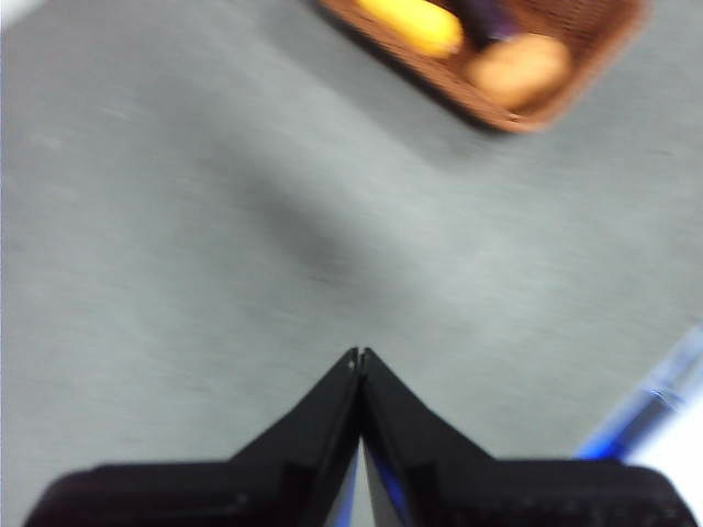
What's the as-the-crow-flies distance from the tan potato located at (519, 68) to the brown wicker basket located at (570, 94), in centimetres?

5.7

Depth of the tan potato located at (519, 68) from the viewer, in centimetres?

47.7

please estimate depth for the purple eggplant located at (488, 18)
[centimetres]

50.6

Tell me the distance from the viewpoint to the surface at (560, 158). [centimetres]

47.9

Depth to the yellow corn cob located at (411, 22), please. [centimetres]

49.4

